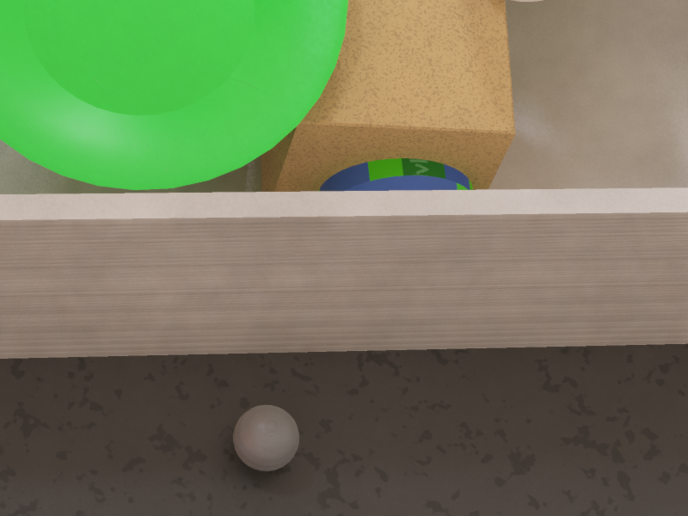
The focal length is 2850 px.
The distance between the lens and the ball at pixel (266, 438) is 106.9 centimeters.
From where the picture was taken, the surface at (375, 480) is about 109.6 centimeters away.
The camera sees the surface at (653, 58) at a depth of 119.9 centimeters.
